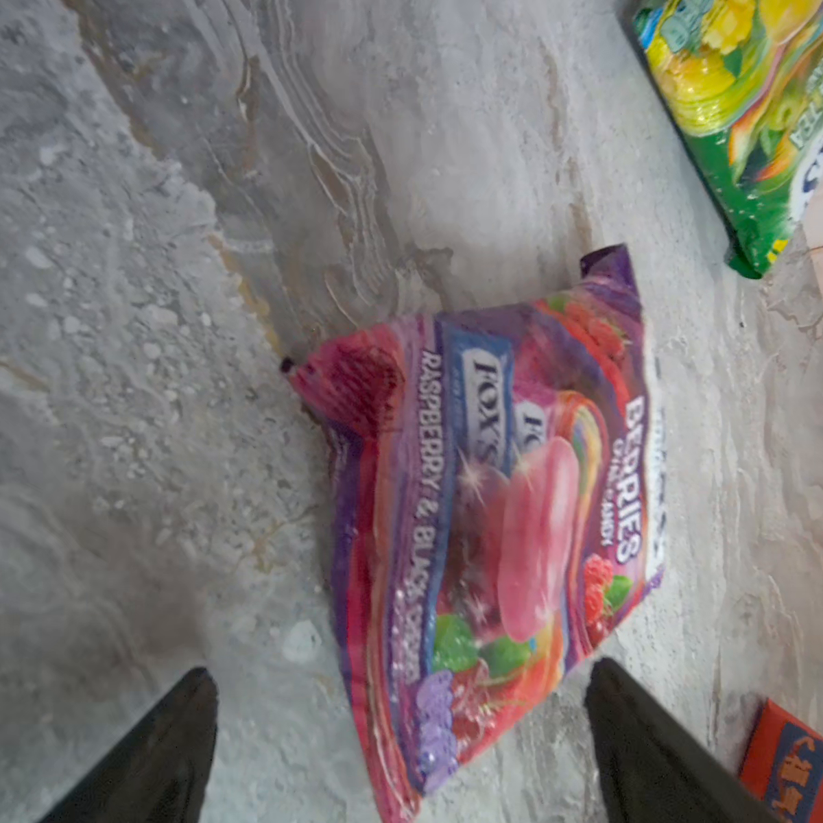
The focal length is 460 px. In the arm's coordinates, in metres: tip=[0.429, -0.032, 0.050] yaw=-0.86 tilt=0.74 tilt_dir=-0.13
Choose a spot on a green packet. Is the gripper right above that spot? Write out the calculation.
Green packet: at (751, 64)
Going straight down, the gripper lands at: (350, 652)
Offset right in the picture: about 0.184 m
Offset up in the picture: about 0.195 m
Picture right, in the arm's axes = (cos(yaw), sin(yaw)) = (cos(-0.86), sin(-0.86)) = (0.652, -0.758)
Picture up, in the arm's axes = (-sin(yaw), cos(yaw)) = (0.758, 0.652)
Move = offset right * picture right + offset up * picture up = 0.184 * (0.652, -0.758) + 0.195 * (0.758, 0.652) = (0.268, -0.012) m
Target = tip + move = (0.429, -0.032) + (0.268, -0.012) = (0.697, -0.044) m
Distance to move = sqrt(0.268^2 + (-0.012)^2) = 0.268 m
Lined up (within 0.02 m)? 0.268 >= 0.02, so no
